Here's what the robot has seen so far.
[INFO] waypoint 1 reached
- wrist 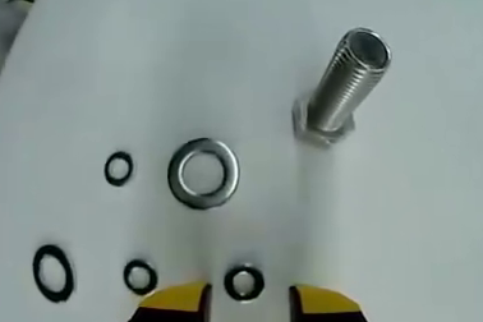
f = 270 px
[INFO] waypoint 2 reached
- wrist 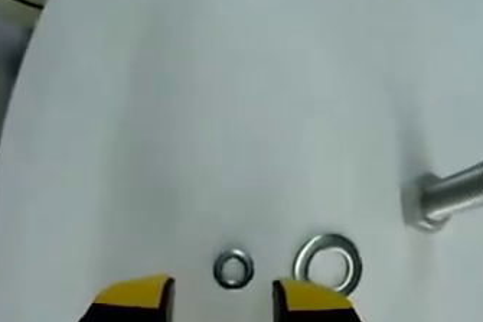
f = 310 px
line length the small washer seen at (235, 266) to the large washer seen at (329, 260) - 4.6 cm.
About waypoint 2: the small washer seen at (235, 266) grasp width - 2.0 cm.
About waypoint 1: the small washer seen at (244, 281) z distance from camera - 12.5 cm.
